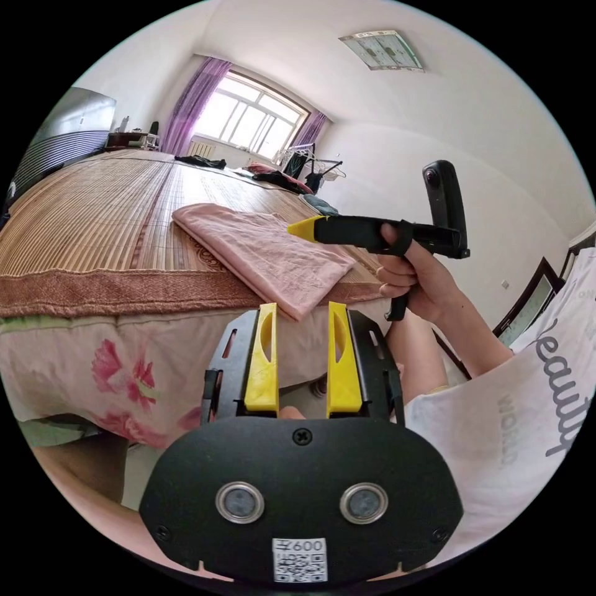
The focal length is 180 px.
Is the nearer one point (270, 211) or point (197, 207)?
point (197, 207)

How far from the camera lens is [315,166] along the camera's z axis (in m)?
3.24

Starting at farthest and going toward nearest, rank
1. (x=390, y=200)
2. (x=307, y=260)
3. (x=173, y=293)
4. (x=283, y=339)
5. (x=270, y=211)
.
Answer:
(x=390, y=200) → (x=270, y=211) → (x=307, y=260) → (x=283, y=339) → (x=173, y=293)

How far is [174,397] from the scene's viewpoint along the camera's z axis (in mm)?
194

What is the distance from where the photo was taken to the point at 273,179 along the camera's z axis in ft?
4.80

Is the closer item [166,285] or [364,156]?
[166,285]

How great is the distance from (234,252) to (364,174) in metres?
4.32

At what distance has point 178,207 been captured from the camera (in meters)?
0.43

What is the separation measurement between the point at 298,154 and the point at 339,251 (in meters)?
3.71

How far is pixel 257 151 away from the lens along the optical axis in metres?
3.58

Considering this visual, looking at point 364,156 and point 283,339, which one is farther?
point 364,156

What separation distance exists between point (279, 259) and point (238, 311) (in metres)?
0.19

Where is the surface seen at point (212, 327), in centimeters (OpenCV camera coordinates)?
(-13.6, 3.6, 24.2)

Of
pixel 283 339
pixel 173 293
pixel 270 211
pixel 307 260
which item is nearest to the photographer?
pixel 173 293

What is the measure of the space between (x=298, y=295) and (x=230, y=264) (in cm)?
15.2

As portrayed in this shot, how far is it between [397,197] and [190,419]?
4.05m

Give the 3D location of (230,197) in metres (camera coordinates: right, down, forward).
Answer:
(-0.342, -0.502, 0.706)

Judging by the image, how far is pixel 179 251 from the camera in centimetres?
30.2

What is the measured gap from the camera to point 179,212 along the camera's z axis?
364 mm

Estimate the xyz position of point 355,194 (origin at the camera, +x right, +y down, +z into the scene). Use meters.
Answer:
(1.205, -2.492, 3.444)

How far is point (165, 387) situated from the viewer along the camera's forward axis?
0.607 feet

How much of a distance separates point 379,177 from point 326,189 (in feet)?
4.74

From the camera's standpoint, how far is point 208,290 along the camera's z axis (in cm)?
26.9
